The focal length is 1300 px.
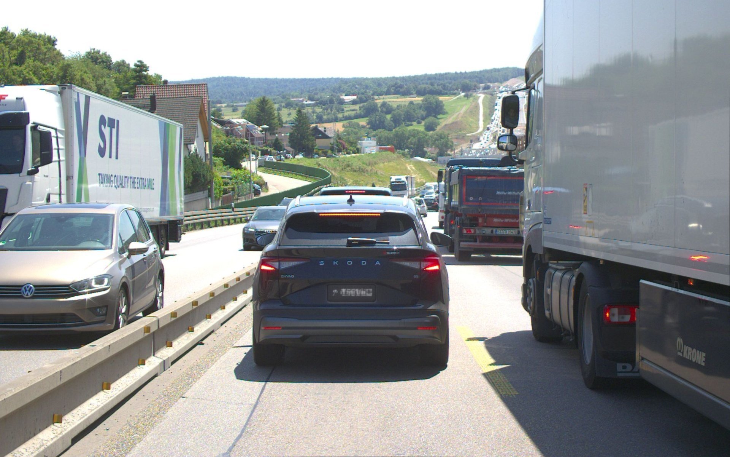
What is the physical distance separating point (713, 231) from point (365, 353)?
4984mm

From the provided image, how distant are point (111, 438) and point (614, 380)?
3761 millimetres

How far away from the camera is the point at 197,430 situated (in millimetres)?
8880

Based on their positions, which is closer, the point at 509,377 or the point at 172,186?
the point at 509,377

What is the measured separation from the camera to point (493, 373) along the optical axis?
11.9 meters

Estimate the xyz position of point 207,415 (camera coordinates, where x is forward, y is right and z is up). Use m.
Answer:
(9.59, -1.14, -1.40)

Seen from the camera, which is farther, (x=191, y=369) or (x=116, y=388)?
(x=191, y=369)

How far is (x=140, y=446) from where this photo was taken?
8.39 metres

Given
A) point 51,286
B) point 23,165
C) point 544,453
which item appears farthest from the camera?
point 23,165

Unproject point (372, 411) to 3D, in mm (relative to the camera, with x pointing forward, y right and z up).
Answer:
(9716, 72, -1390)

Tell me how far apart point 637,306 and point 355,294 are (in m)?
2.59

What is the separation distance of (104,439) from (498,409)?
2.98 m

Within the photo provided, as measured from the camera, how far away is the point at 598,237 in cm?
1036

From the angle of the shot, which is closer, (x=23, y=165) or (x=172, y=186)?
(x=23, y=165)

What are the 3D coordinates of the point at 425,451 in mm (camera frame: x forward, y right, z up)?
(8213, 398, -1421)

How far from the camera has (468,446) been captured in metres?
8.33

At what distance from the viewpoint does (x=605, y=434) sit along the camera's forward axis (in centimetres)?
874

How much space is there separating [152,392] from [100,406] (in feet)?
5.83

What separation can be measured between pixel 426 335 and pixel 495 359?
2.32m

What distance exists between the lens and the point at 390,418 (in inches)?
373

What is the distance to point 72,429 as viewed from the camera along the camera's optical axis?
322 inches

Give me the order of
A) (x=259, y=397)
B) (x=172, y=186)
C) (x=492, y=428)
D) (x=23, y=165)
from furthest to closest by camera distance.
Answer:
(x=172, y=186), (x=23, y=165), (x=259, y=397), (x=492, y=428)

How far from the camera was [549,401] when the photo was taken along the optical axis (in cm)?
1015
